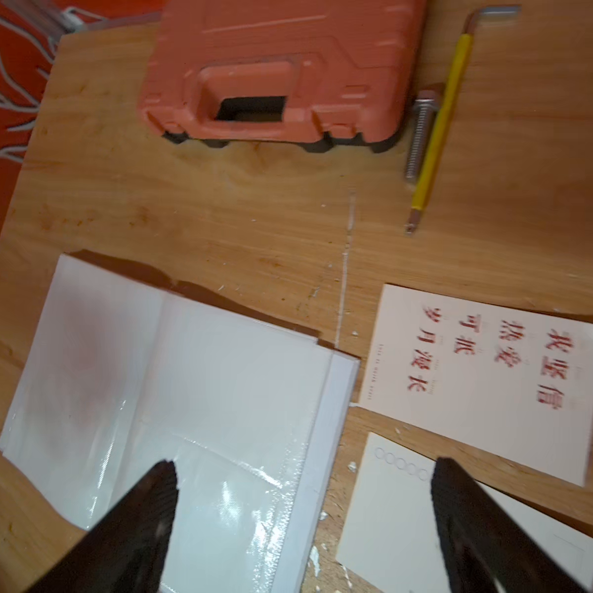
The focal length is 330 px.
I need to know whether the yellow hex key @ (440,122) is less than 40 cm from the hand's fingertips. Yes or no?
Yes
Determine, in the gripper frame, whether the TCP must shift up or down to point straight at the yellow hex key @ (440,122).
Move the gripper up.
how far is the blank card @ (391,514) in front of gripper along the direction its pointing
I'd say 8.6 cm.
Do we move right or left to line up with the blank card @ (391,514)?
Right, as far as I can tell.
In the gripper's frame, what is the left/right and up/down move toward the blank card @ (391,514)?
Go 6.0 cm to the right and 15.7 cm down.
